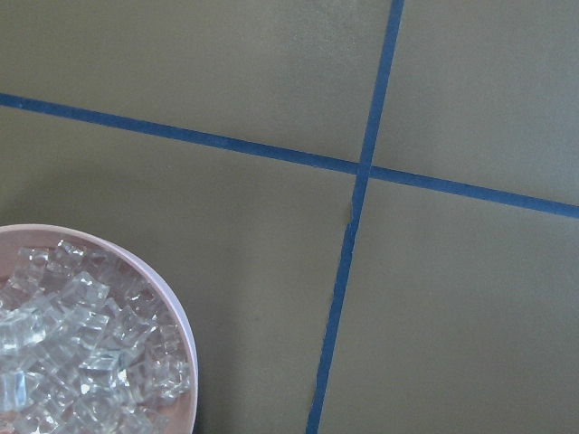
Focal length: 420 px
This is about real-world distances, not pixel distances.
Please compute the straight-line distance between the point at (267, 207) and the point at (112, 117). A rough figure will do. Use a full sentence.
Measured point to point, the point at (267, 207) and the point at (112, 117) are 149 mm apart.
What's the depth to the point at (293, 372)? A rough figure will do. Use a full sentence.
The image puts the point at (293, 372) at a depth of 352 mm.
I want to know how far the point at (112, 117) is from the camera. A rough figure will do. Use a full sentence.
Judging by eye, the point at (112, 117) is 349 mm from the camera.
Please tell me the depth of the point at (267, 207) as seen from the camera. A rough figure will do. Use a full sentence.
In camera coordinates, the point at (267, 207) has a depth of 351 mm.
Does the gap between the lens and the point at (213, 251) exceed 100 mm? (yes/no)
Yes.
Check: the point at (177, 58) nearer than 200 mm to camera? (yes/no)
No.
The point at (447, 227) from the point at (231, 412), distance? A rough figure will do. Use a full sentence.
The vector from the point at (447, 227) to the point at (231, 412) has a length of 240 mm.
